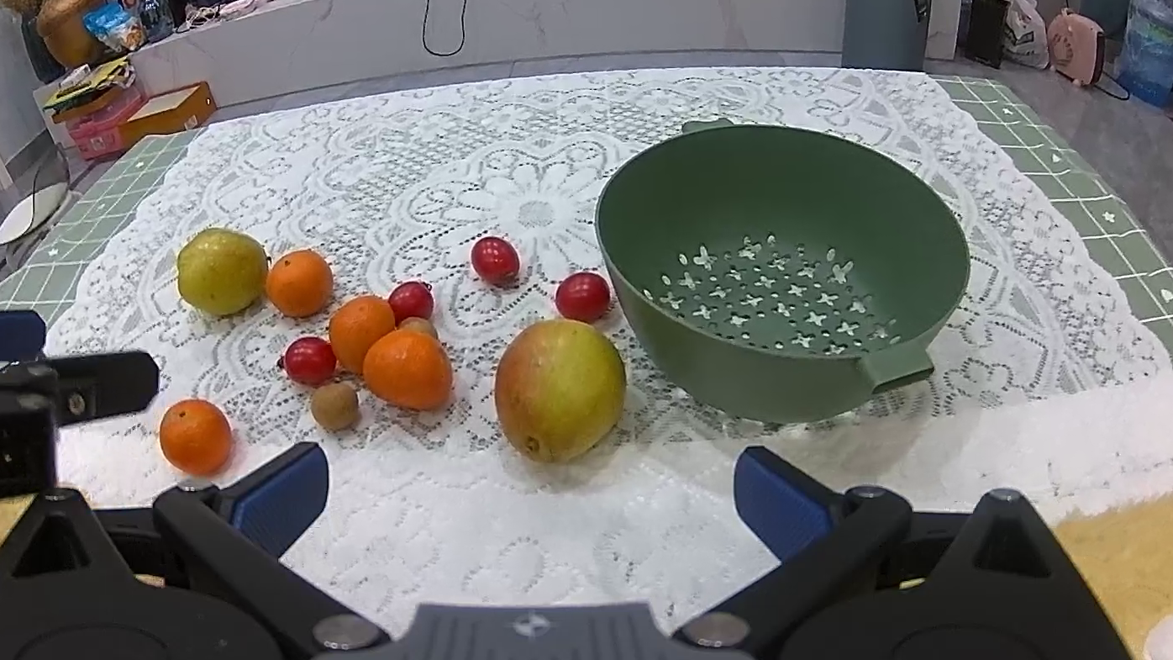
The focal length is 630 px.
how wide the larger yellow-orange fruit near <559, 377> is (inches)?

2.4 in, roughly.

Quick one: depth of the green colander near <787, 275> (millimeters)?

It's 385 mm away.

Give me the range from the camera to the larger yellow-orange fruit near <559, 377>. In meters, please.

Depth: 0.282 m.

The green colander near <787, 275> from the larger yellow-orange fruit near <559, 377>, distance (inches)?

7.5 in

